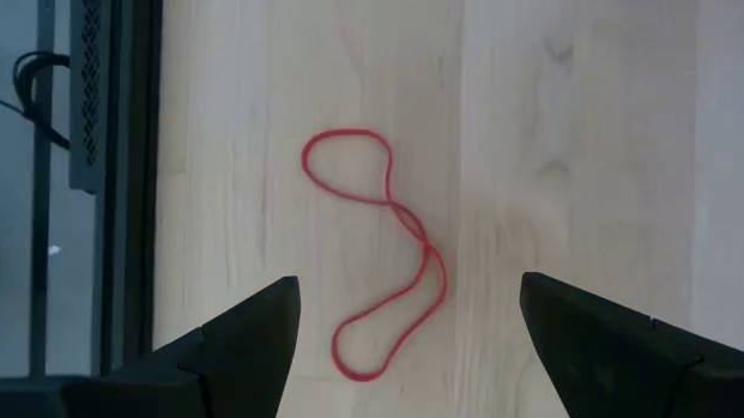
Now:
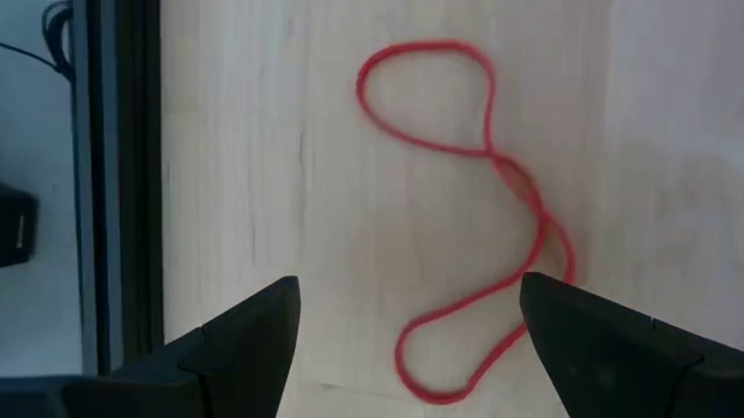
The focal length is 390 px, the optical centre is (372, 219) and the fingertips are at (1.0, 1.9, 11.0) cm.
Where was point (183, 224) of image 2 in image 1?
[172, 254]
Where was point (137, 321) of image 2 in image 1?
[133, 328]
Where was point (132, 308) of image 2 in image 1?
[130, 317]
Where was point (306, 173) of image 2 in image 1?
[266, 215]
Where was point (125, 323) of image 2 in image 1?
[124, 329]
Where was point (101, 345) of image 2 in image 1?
[104, 347]
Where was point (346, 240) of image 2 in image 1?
[296, 262]
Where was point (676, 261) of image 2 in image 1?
[509, 274]
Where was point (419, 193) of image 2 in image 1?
[344, 229]
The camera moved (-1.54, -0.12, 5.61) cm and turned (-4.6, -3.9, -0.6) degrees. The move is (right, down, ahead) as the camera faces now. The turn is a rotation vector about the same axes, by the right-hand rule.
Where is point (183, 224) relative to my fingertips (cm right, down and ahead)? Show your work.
Match in image 1: (172, 254)
Lens distortion: small
With the camera's turn undone = (172, 254) rotated by (4.6, 3.9, 0.6) degrees = (205, 220)
Disparity in x = 205 - 183 = 22 px
Pixels from centre = 205 - 372 = -167 px
Depth = (focal length * move right - pixels from centre * move ahead) / disparity = (390 * (-1.54) - (-167) * 5.61) / 22 = (-600.6 - (-936.87)) / 22 = 336.27 / 22 = 15.3 cm
Right of the camera = (x - centre x) * depth / focal length = (183 - 372) * 15.3 / 390 = -7.4 cm
Down from the camera = (y - centre y) * depth / focal length = (224 - 219) * 15.3 / 390 = 0.2 cm
Offset = (right, down, depth) - fingertips = (-7.4, 0.2, 15.3) - (1.0, 1.9, 11.0) = (-8.4, -1.7, 4.3) cm
Is that point where the fingertips would close? no
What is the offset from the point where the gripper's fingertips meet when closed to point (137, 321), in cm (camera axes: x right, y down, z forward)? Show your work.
Match in image 1: (133, 328)
Lens distortion: small
With the camera's turn undone = (133, 328) rotated by (4.6, 3.9, 0.6) degrees = (171, 289)
Disparity in x = 171 - 137 = 34 px
Pixels from centre = 171 - 372 = -201 px
Depth = (focal length * move right - pixels from centre * move ahead) / disparity = (390 * (-1.54) - (-201) * 5.61) / 34 = (-600.6 - (-1127.61)) / 34 = 527.01 / 34 = 15.5 cm
Right of the camera ~ -9.4 cm
Down from the camera ~ 4.2 cm
Offset = (right, down, depth) - fingertips = (-9.4, 4.2, 15.5) - (1.0, 1.9, 11.0) = (-10.4, 2.3, 4.5) cm
Is that point where the fingertips would close? no
